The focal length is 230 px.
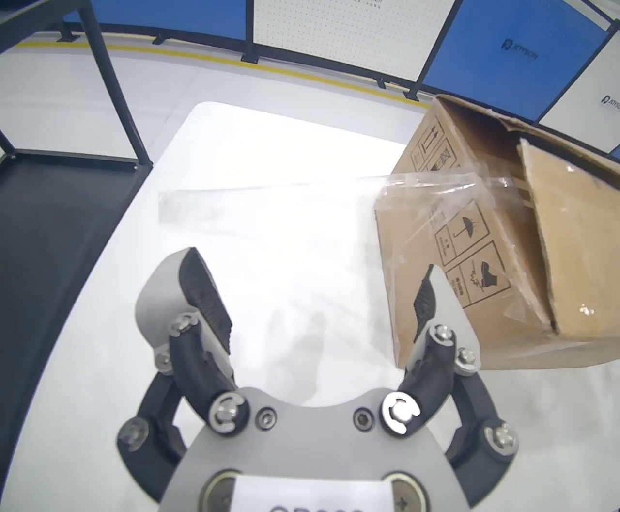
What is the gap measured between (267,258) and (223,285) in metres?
0.06

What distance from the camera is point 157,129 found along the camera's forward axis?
127.0cm

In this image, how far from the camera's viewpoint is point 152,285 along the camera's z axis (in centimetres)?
8.4

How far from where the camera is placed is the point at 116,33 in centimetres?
171.3

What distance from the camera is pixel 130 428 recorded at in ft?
0.20

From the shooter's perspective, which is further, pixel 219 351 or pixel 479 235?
pixel 479 235

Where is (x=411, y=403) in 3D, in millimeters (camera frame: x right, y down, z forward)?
(24, 37, 57)

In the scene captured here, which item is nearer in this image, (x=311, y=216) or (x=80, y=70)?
(x=311, y=216)

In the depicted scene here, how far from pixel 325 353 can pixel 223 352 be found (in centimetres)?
17.1

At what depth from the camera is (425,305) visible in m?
0.11

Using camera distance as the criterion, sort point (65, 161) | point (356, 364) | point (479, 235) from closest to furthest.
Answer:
point (479, 235) < point (356, 364) < point (65, 161)

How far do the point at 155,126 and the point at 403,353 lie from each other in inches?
66.17

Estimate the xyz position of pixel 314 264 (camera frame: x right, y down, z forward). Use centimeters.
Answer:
(-0.1, 1.1, 28.9)

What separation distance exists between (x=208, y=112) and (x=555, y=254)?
1.624 ft

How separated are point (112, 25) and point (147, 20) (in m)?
0.33

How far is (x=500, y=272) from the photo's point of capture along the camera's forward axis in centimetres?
13.6

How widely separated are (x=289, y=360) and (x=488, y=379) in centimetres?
22.7

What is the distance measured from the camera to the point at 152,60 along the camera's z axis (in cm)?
163.2

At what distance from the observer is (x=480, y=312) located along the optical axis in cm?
14.8

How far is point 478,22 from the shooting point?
1619 millimetres

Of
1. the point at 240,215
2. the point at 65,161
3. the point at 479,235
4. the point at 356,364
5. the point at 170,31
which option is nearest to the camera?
the point at 479,235

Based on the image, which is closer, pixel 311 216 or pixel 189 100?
pixel 311 216

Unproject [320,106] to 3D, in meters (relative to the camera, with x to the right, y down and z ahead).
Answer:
(0.042, -1.138, 1.732)
